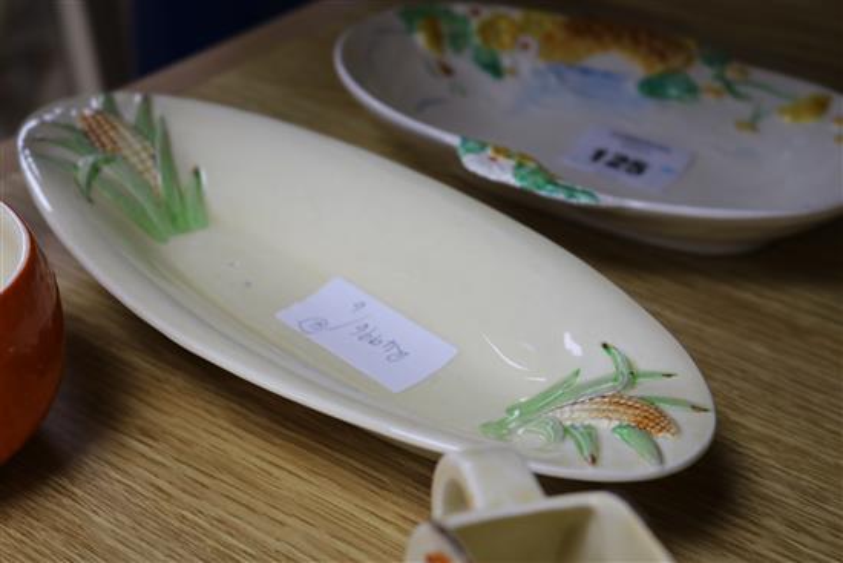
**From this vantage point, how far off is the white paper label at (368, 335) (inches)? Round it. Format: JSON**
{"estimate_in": 24}

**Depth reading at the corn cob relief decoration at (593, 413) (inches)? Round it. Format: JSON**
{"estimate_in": 21}

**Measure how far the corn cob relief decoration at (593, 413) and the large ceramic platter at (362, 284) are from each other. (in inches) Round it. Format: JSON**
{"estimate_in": 5}

